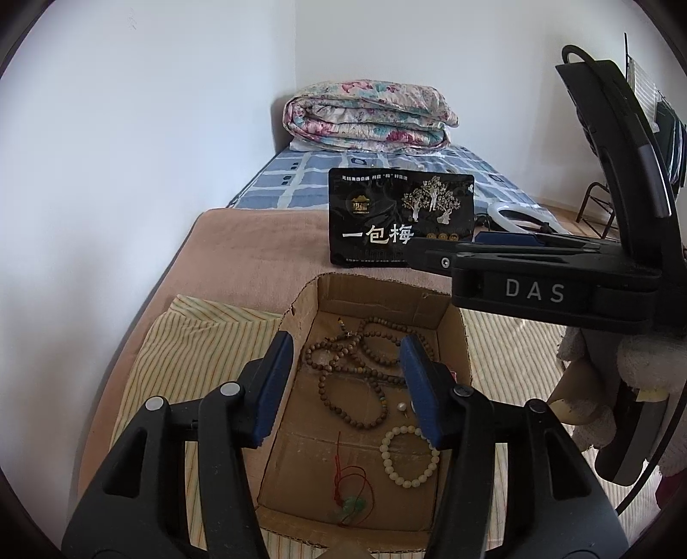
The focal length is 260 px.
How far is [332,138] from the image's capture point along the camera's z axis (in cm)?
100.3

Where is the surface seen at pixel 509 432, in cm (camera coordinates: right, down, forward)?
(5.2, 5.1, 6.0)

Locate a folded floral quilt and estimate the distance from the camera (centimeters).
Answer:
[369,115], 95.7 centimeters

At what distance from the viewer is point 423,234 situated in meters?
0.401

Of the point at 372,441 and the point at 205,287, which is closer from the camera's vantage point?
the point at 372,441

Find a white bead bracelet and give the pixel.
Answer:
[408, 456]

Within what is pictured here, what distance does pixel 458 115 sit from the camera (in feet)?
4.303

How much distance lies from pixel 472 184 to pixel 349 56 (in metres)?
1.308

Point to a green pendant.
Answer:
(350, 503)

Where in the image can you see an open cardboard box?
[451, 339]

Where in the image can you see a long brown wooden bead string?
(356, 357)

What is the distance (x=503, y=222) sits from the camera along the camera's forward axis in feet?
1.665

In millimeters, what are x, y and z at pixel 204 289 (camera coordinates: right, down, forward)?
(-211, 28, 358)

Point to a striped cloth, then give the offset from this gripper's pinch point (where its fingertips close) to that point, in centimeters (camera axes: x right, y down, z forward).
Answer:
(206, 344), offset (-16.6, 5.3, 14.9)

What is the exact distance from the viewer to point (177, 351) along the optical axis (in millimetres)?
268

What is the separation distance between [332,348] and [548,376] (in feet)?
0.939

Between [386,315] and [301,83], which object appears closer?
[386,315]

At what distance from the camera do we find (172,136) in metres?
0.363

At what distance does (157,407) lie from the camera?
6.2 centimetres

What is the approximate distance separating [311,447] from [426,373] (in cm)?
17.5

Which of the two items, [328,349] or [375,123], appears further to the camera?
[375,123]

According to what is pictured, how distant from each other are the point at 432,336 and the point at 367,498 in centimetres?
20.4

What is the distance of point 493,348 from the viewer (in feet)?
0.955
